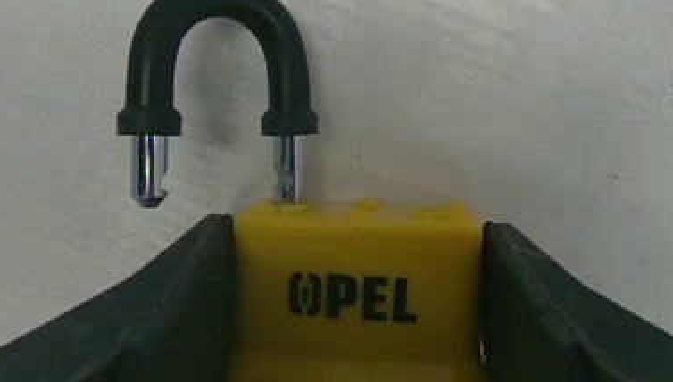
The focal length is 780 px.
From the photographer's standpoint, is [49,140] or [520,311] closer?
[520,311]

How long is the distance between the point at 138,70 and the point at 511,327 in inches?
2.88

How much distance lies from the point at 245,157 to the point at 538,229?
0.061 m

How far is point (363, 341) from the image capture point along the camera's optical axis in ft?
0.432

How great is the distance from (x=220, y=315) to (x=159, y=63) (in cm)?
4.3

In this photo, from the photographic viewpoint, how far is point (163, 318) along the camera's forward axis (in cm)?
9.6

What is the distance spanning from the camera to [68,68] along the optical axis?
0.505 ft

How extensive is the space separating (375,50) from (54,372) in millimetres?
92

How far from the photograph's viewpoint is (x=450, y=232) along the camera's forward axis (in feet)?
0.426

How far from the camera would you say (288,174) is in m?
0.144

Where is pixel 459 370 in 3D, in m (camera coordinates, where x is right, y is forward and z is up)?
(0.021, 0.131, -0.030)

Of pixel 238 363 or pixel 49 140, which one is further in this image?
pixel 49 140

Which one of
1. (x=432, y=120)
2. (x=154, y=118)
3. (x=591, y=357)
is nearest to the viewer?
(x=591, y=357)

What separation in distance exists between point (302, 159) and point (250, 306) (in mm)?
34

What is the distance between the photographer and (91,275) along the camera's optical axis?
0.162m

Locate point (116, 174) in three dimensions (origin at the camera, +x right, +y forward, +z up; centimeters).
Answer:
(-4.4, 15.8, 0.4)

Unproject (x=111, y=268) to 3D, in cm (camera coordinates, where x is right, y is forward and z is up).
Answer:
(-4.6, 16.2, -1.6)

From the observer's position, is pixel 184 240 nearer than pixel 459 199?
Yes

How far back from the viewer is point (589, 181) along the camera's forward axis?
15.4cm

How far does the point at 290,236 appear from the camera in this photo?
132 mm

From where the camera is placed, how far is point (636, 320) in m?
0.095

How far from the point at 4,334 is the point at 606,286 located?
0.125 meters

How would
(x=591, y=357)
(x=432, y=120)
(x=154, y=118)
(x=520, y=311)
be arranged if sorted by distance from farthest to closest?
(x=432, y=120)
(x=154, y=118)
(x=520, y=311)
(x=591, y=357)
